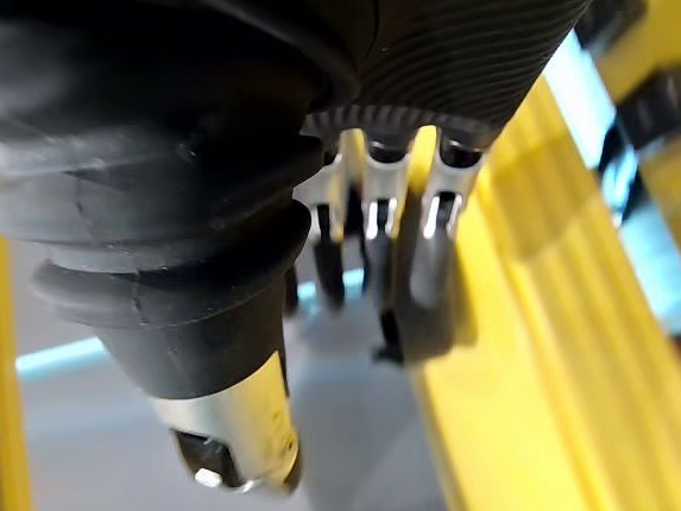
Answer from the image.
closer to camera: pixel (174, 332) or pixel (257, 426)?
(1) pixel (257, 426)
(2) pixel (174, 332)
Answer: (2)
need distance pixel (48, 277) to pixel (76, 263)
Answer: 0.8 centimetres
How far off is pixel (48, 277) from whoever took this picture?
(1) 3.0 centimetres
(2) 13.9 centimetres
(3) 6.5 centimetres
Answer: (3)
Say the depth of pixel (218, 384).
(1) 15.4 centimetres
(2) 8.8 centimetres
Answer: (2)
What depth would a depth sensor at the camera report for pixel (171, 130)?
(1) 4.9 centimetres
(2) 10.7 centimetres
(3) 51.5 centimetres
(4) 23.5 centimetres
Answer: (1)
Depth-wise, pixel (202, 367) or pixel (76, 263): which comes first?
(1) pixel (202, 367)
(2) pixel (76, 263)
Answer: (2)
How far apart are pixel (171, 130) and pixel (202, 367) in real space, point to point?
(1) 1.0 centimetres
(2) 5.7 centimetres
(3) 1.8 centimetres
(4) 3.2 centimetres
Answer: (2)
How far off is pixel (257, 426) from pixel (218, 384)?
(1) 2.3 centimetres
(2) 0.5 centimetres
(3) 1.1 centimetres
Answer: (1)
